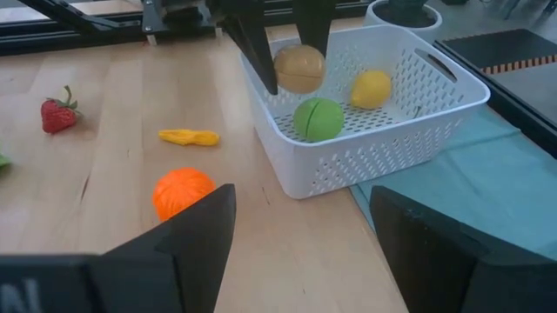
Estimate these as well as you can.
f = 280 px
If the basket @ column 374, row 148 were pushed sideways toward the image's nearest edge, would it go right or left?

Right.

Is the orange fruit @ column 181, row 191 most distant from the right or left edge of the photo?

Right.

